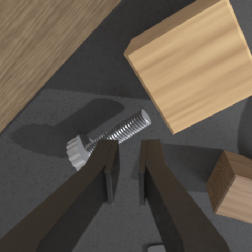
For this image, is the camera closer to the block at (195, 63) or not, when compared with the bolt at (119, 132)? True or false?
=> true
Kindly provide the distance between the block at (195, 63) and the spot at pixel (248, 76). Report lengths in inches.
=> 1.1 inches
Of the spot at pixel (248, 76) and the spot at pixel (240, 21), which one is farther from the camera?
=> the spot at pixel (240, 21)
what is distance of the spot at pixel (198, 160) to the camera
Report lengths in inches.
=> 8.2 inches
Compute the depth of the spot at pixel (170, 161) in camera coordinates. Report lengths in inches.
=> 8.3 inches
